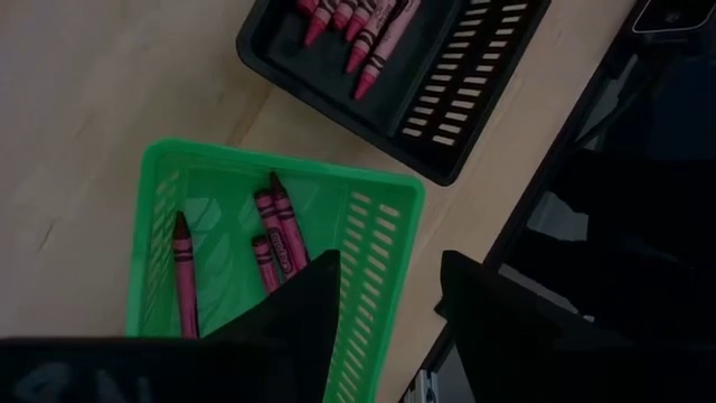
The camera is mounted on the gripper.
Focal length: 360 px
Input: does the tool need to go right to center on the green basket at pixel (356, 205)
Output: No
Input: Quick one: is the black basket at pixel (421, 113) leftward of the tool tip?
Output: No
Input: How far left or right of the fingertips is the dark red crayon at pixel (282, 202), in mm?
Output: 51 mm left
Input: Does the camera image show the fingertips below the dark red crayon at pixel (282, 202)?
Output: Yes
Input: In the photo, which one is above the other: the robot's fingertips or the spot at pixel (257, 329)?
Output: The robot's fingertips
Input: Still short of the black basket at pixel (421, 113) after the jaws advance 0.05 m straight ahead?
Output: Yes
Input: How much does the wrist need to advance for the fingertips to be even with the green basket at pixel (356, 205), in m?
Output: 0.095 m
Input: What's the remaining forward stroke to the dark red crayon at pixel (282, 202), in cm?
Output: 8.1 cm
